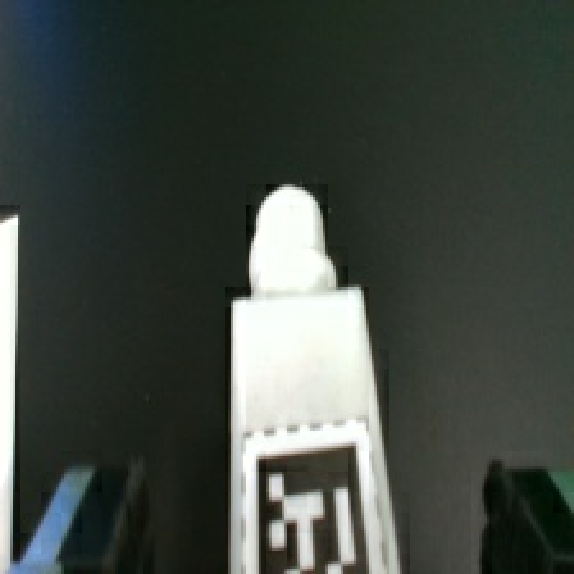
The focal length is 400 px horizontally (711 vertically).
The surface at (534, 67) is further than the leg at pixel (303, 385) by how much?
Just about 91 mm.
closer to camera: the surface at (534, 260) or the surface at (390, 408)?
That's the surface at (390, 408).
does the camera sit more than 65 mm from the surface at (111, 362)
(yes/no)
yes
